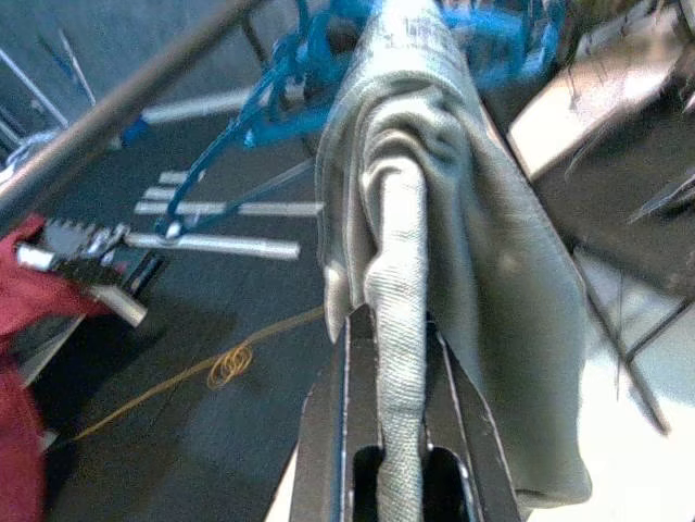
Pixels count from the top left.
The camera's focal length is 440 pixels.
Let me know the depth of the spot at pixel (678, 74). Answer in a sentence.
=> Its depth is about 84.6 cm.
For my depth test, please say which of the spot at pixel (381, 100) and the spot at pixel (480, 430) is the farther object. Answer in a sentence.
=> I think the spot at pixel (381, 100).
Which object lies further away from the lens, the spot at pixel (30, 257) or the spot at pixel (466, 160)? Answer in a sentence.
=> The spot at pixel (30, 257) is farther.
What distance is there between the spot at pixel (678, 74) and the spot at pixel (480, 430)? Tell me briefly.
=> Best guess: 105.6 cm.
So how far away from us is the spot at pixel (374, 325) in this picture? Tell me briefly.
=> About 8.0 cm from the camera.
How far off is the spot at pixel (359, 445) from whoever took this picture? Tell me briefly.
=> Maybe 6.5 cm.
